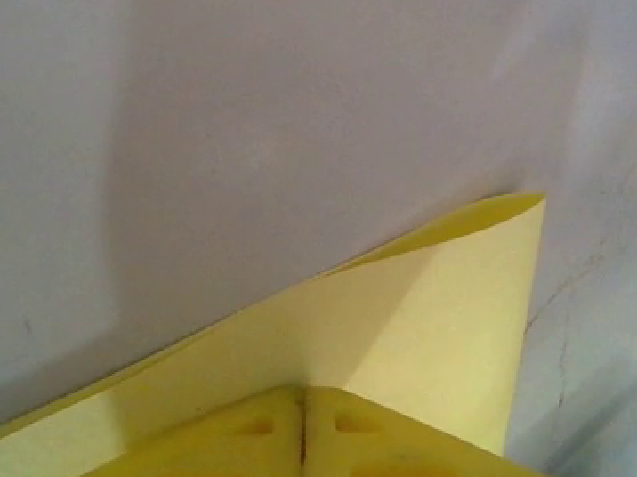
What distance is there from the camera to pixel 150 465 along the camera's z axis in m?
0.07

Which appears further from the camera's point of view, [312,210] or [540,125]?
[540,125]

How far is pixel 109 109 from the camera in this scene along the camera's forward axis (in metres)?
0.06

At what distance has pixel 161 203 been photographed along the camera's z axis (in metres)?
0.07

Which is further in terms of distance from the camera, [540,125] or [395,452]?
[540,125]

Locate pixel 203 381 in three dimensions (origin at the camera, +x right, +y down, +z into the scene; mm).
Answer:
(-13, 16, 82)

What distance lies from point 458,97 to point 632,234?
0.241 ft

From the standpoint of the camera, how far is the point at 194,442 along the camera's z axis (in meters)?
0.08

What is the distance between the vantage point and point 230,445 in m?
0.08

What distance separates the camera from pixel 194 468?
2.91 inches

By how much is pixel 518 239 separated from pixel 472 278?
10 mm

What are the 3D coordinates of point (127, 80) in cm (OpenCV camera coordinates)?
(-1.7, -1.4, 5.9)

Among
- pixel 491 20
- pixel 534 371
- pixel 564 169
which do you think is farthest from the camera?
pixel 534 371

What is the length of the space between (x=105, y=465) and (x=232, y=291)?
2.2 centimetres

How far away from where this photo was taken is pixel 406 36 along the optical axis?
0.258 ft

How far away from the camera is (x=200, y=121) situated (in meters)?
0.07

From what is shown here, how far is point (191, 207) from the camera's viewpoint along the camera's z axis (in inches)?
2.75

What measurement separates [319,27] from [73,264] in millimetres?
33

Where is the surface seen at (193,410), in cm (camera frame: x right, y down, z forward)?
(-1.5, 2.0, 8.3)

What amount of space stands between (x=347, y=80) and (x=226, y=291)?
1.05 inches

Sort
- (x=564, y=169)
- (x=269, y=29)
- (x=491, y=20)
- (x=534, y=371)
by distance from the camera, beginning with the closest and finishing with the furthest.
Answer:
(x=269, y=29) < (x=491, y=20) < (x=564, y=169) < (x=534, y=371)

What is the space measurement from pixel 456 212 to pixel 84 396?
55mm

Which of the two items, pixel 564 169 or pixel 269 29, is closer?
pixel 269 29
